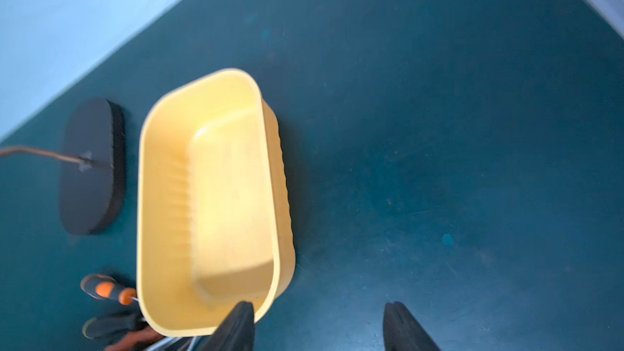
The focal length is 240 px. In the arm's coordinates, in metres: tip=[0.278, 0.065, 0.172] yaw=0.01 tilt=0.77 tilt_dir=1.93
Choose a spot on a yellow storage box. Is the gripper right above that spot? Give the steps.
Yellow storage box: at (214, 223)
Spot straight below the gripper: (360, 275)
Error right in the picture ≈ -0.183 m
Error up in the picture ≈ 0.053 m
Picture right, in the arm's axes = (cos(yaw), sin(yaw)) = (cos(0.01), sin(0.01)) = (1.000, 0.010)
Picture up, in the arm's axes = (-sin(yaw), cos(yaw)) = (-0.010, 1.000)
Move = error right × picture right + error up × picture up = -0.183 × (1.000, 0.010) + 0.053 × (-0.010, 1.000) = (-0.184, 0.051) m
Goal = tip + move = (0.278, 0.065) + (-0.184, 0.051) = (0.094, 0.116) m
Distance to move = √((-0.184)² + 0.051²) = 0.191 m
Lined up (within 0.02 m)? 0.191 ≥ 0.02, so no
